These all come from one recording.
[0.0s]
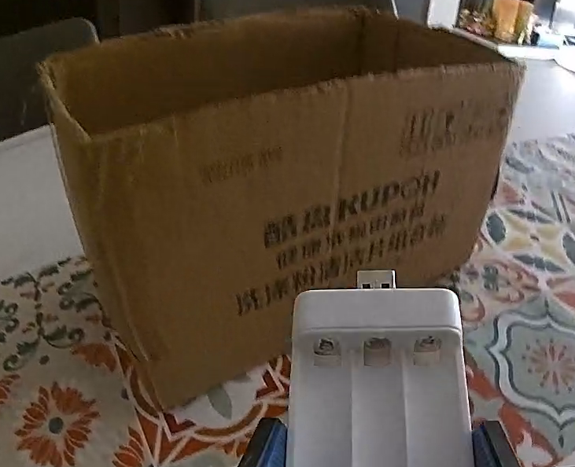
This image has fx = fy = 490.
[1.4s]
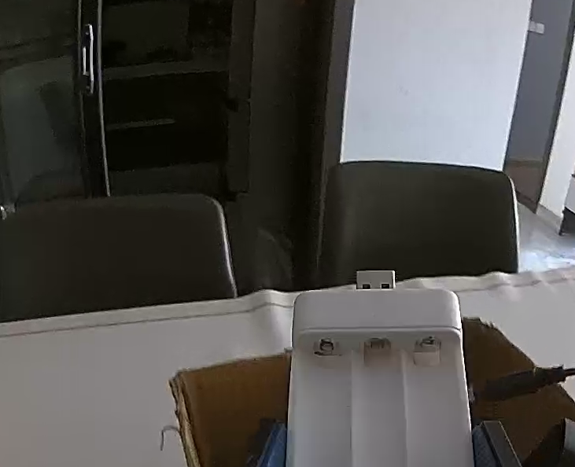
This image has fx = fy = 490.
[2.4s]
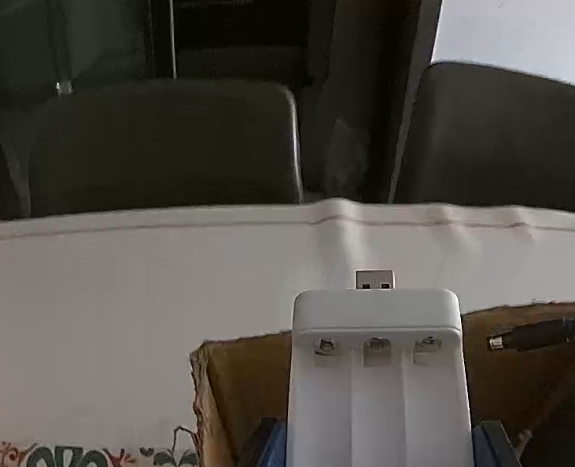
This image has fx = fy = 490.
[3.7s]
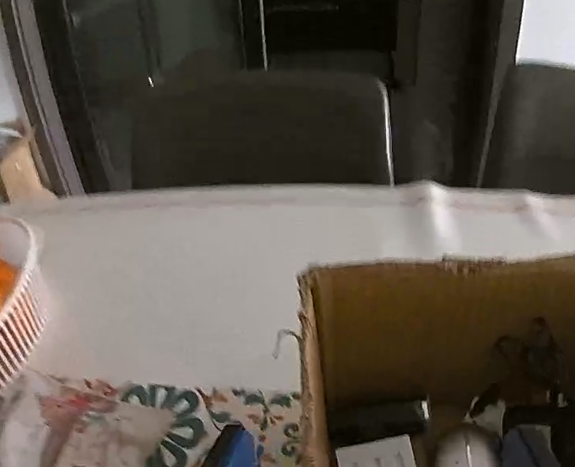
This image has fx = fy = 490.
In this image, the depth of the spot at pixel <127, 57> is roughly 148.2 centimeters.
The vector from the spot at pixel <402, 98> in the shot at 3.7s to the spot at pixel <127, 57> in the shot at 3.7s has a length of 94.0 centimeters.
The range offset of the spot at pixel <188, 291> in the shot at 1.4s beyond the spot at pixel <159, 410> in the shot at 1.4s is 20.6 centimeters.
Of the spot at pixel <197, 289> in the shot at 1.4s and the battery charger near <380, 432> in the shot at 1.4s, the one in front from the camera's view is the battery charger near <380, 432> in the shot at 1.4s.
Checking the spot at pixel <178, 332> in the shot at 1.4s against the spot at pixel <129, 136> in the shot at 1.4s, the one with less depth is the spot at pixel <178, 332> in the shot at 1.4s.
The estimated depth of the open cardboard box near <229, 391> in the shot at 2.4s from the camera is 23.2 centimeters.
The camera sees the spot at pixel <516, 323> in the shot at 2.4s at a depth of 23.2 centimeters.
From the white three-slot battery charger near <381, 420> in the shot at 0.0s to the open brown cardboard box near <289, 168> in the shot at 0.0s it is 10.9 centimeters.
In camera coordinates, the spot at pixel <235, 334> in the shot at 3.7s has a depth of 42.4 centimeters.
